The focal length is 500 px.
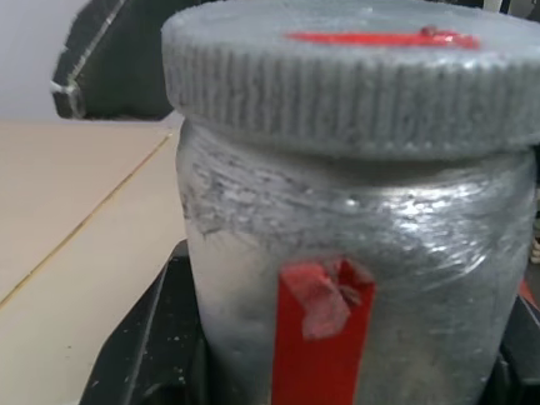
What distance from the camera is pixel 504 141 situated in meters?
0.052

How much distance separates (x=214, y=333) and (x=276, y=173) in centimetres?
2.3

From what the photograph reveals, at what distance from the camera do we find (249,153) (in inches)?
2.15

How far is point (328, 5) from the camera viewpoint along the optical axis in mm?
73

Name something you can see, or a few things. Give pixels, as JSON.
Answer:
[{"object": "red tape strip", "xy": [310, 401]}, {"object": "jar", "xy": [363, 278]}]

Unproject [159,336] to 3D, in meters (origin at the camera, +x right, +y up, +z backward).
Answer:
(-0.014, -0.017, -0.063)

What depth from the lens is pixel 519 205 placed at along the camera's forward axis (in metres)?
0.056

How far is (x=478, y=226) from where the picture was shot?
54 mm

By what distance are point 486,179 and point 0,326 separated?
362 mm

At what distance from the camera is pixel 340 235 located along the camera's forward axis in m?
0.053

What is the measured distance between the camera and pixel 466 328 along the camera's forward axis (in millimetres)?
56

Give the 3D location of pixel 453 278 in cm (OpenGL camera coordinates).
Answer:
(2.0, -0.8, -5.4)

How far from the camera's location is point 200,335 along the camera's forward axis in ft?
0.211

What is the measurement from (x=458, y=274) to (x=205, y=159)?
0.102ft
